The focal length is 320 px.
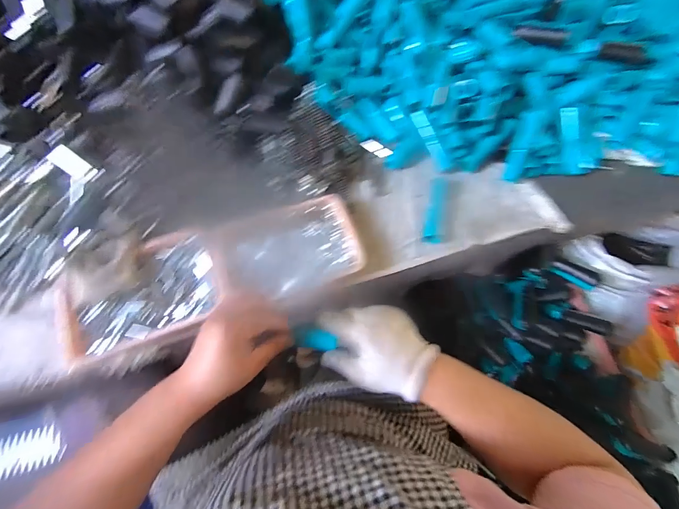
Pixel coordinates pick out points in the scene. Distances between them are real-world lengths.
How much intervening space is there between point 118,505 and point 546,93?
873 millimetres

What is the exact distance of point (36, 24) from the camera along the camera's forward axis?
0.618 metres

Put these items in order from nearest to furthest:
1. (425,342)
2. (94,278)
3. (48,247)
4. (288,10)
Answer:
(425,342) → (94,278) → (48,247) → (288,10)

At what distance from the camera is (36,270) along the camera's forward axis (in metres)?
0.470

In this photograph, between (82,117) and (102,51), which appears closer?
(82,117)

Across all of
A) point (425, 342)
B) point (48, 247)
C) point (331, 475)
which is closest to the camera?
point (331, 475)

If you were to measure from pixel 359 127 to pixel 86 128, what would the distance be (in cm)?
44.6

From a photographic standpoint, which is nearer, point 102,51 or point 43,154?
point 43,154

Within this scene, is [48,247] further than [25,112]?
No

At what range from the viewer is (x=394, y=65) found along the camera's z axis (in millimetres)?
619

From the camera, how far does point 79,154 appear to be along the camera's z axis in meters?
0.489

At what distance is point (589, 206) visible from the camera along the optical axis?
33.92 inches

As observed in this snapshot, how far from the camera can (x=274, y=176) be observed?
0.530m

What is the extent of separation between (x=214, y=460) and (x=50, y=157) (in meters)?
0.515

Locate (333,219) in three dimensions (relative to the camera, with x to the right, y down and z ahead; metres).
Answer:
(-0.009, -0.056, 0.511)

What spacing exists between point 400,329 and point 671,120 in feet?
2.303

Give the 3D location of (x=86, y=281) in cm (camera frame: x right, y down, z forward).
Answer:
(-33.0, 3.5, 42.4)

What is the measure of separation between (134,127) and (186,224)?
17.4 cm

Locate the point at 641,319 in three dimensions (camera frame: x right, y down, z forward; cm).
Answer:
(68.3, 14.7, 72.9)

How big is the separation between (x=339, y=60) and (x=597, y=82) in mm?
488

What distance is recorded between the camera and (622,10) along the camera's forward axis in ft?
2.092

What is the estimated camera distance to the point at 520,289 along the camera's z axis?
708 mm

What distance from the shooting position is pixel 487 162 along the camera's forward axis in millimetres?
611
